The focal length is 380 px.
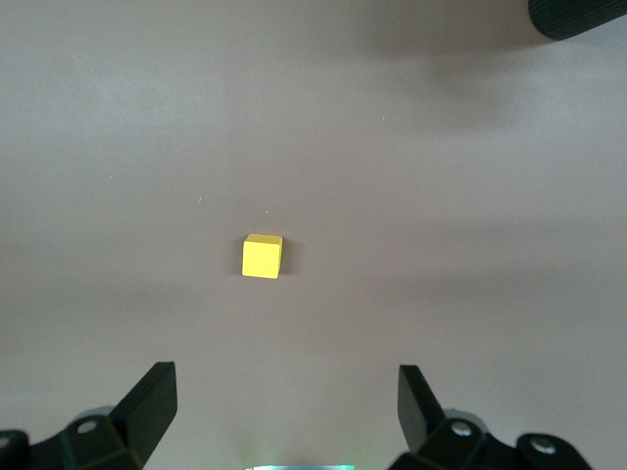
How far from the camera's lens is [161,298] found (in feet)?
1.930

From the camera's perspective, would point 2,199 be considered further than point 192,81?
Yes

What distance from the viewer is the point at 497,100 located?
1.701 feet

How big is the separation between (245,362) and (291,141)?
35.7 centimetres

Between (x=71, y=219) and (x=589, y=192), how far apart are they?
30.07 inches

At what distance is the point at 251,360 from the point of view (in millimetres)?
612

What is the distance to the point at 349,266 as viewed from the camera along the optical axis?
1.885ft

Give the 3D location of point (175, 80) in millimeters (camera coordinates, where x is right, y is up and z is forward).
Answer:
(-191, 213, 515)

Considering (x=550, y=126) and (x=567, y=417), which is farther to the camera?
(x=567, y=417)

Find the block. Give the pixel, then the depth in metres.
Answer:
(261, 256), 0.524 metres

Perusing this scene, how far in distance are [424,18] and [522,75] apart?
155 mm

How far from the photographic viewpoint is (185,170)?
54.3 centimetres

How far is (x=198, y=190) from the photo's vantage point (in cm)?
54.9

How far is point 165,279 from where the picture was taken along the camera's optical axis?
58.1cm

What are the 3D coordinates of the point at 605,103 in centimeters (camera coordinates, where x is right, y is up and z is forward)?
(40.0, 18.4, 51.9)

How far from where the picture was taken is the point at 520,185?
545 mm

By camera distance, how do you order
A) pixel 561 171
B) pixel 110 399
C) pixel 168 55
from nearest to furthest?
pixel 168 55 → pixel 561 171 → pixel 110 399

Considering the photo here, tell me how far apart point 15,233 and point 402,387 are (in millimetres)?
645
